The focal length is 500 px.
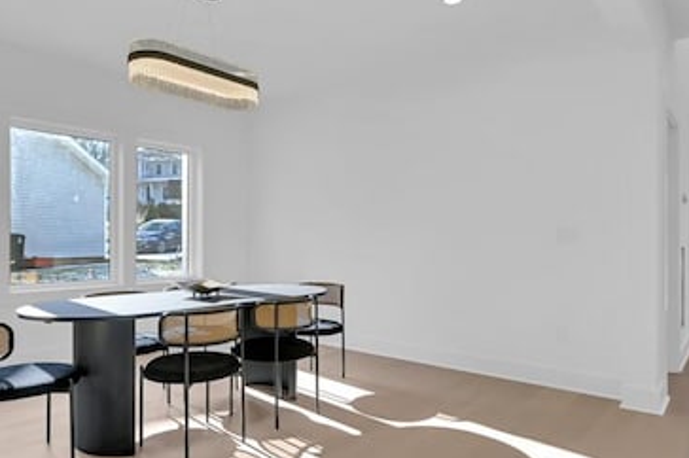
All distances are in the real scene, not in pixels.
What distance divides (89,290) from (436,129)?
3751 millimetres

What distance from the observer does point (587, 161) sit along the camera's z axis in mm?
4141

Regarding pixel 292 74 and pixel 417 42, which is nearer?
pixel 417 42

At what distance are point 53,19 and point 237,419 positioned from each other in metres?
3.29

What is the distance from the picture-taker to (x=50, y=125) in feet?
15.2

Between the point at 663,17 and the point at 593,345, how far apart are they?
2496mm

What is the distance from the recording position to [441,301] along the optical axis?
490cm

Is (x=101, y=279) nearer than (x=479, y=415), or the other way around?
(x=479, y=415)

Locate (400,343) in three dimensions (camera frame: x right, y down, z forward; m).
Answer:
(0.56, 1.17, 5.11)

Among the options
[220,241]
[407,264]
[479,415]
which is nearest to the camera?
[479,415]

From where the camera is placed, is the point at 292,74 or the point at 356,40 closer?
the point at 356,40

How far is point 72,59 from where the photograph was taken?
4.72m

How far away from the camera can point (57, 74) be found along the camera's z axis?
4.66 meters

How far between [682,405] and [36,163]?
225 inches

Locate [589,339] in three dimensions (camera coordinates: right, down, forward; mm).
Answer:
(1971, 900, 4115)

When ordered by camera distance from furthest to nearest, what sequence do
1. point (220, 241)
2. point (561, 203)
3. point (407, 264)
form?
point (220, 241)
point (407, 264)
point (561, 203)

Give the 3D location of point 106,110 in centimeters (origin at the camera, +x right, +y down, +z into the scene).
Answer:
(-239, -118, 502)

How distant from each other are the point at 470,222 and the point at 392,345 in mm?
1480

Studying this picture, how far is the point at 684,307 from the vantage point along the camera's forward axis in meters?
5.44

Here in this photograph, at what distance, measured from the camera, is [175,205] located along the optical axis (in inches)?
227

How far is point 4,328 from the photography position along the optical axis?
8.18ft

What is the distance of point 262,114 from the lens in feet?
20.7

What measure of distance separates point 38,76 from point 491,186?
4231mm
